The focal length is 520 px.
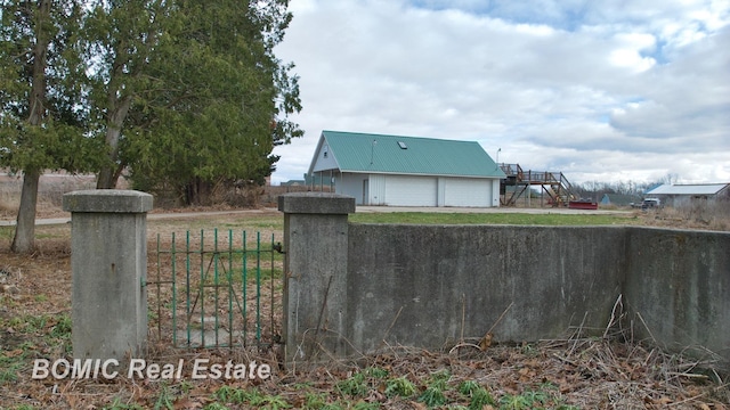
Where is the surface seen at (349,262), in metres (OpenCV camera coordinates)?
(-0.13, 0.47, 4.23)

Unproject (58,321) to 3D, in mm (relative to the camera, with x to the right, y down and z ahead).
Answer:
(-3013, 1150, 5102)

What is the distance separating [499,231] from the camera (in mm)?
4574

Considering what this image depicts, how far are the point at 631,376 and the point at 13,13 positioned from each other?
8997 millimetres

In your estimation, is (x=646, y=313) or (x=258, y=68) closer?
(x=646, y=313)

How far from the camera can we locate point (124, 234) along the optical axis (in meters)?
3.82

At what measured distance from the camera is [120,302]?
152 inches

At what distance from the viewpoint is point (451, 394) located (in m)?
3.70

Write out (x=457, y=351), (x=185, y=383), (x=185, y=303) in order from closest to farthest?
1. (x=185, y=383)
2. (x=457, y=351)
3. (x=185, y=303)

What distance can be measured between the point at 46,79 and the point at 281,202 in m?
6.18

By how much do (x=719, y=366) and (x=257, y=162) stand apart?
977 centimetres

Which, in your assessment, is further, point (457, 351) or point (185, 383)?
point (457, 351)

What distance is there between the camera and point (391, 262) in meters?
4.34

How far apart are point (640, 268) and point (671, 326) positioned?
0.55 meters

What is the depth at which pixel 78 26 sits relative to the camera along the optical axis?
7523 millimetres

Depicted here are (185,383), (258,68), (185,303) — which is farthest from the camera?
(258,68)

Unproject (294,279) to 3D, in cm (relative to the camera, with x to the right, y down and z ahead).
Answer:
(-55, 59, 410)

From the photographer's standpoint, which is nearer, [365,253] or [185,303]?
[365,253]

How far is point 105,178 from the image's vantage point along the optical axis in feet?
28.9

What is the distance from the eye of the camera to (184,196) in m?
28.5

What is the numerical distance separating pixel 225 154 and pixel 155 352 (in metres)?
5.50

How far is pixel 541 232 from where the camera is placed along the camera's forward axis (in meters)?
4.67

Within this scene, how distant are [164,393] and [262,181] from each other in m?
28.5
